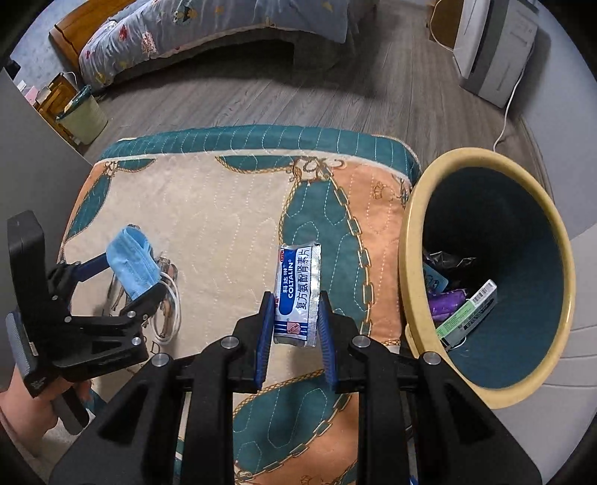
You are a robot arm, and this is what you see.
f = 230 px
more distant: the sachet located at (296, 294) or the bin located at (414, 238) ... the bin
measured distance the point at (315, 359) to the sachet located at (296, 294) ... 2.8 in
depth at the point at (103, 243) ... 9.1 in
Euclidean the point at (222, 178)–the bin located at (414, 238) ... 7.4 in
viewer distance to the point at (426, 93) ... 22.6 in
